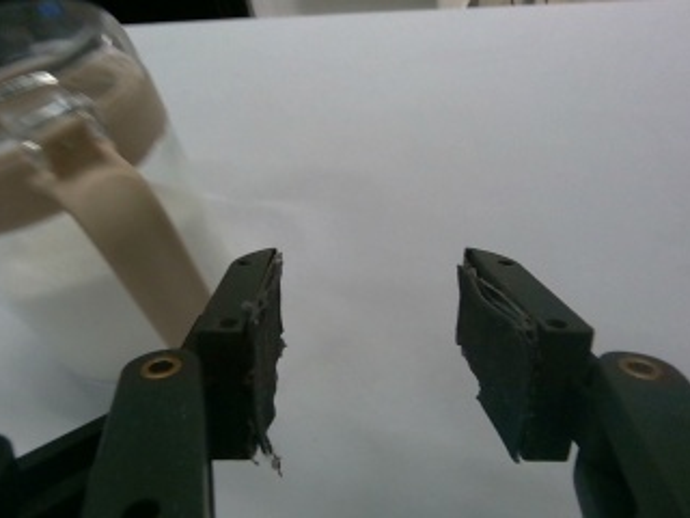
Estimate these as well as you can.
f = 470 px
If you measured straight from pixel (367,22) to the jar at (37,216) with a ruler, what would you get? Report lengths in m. 0.363 m
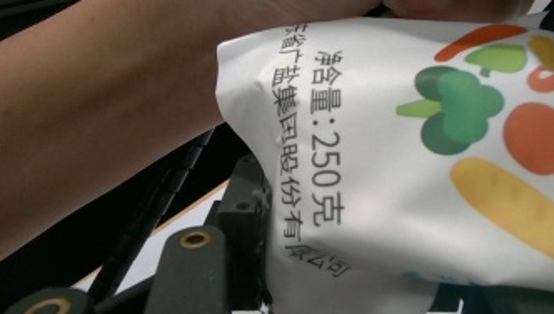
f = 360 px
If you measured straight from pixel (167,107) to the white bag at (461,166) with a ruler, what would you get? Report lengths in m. 0.094 m
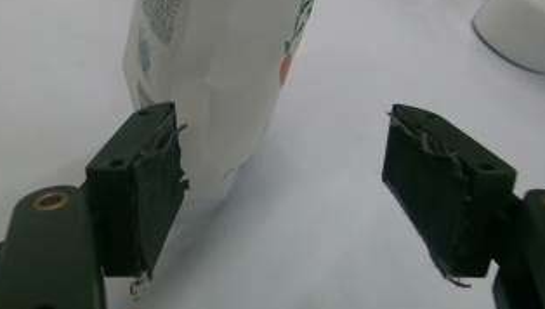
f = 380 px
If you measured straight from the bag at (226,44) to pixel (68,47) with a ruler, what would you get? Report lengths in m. 0.117 m
